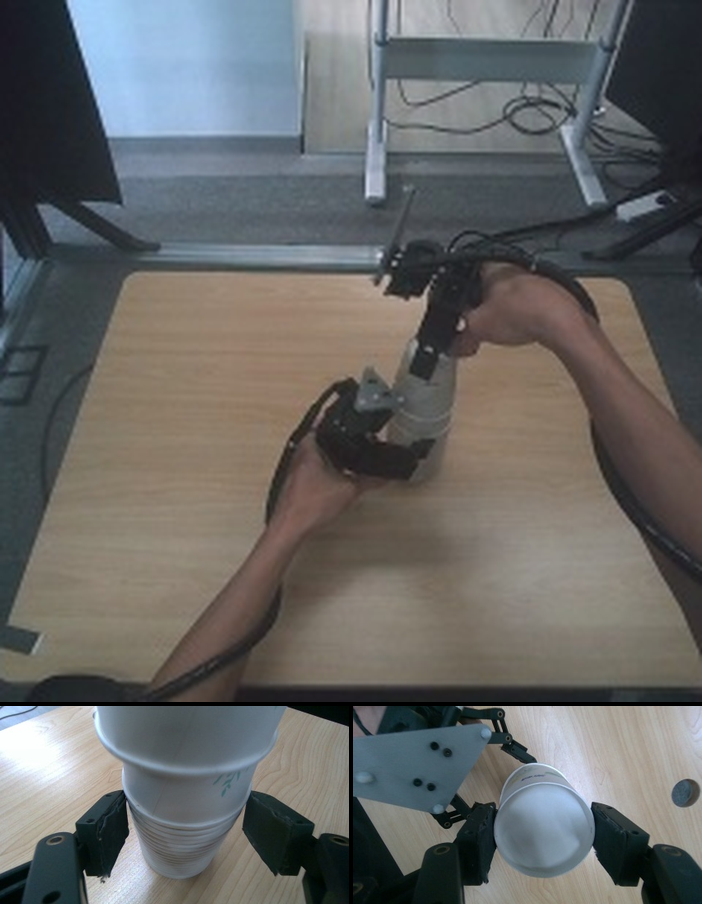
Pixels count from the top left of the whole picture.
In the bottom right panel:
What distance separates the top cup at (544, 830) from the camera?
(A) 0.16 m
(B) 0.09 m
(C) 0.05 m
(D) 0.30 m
(B) 0.09 m

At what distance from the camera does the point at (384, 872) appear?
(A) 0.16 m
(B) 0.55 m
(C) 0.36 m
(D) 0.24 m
(C) 0.36 m

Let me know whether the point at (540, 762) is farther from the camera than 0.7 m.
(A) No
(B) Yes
(A) No

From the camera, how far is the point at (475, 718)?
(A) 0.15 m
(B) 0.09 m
(A) 0.15 m

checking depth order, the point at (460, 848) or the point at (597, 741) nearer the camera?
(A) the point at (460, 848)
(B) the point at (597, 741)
(A) the point at (460, 848)

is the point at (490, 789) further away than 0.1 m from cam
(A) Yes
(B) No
(A) Yes

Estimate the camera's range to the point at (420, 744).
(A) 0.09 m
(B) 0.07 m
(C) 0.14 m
(A) 0.09 m

